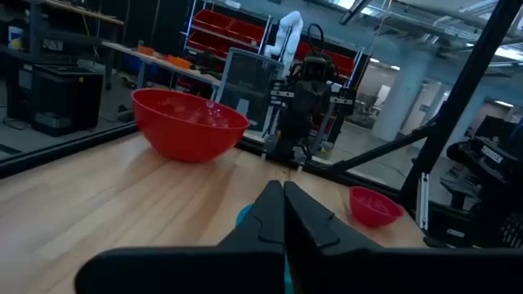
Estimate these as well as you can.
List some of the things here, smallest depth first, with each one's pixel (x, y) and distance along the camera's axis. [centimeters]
- wooden workbench: [55, 216]; 32.3 cm
- large red bowl: [180, 126]; 44.1 cm
- small red bowl: [371, 208]; 53.7 cm
- black computer case: [65, 100]; 206.8 cm
- black office chair: [244, 87]; 218.4 cm
- wooden workbench: [207, 78]; 249.4 cm
- orange plastic object: [176, 61]; 270.5 cm
- orange plastic object: [145, 50]; 276.0 cm
- red plastic bin: [218, 23]; 339.3 cm
- red plastic bin: [243, 31]; 342.2 cm
- red plastic bin: [203, 42]; 342.5 cm
- red plastic bin: [229, 44]; 343.1 cm

